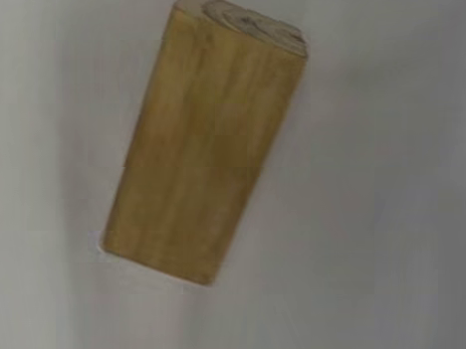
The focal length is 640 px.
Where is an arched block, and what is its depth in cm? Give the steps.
Location: (202, 137)
Edge pixels: (138, 116), (264, 162)
Apparent span = sqrt((264 - 138)**2 + (162 - 116)**2) = 134 px
Real span ~ 2.9 cm
Depth = focal length * real span / apparent span = 640 * 2.9 / 134 = 13.9 cm
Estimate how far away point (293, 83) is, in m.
0.132
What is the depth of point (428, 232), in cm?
17.9
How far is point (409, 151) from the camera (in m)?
0.168
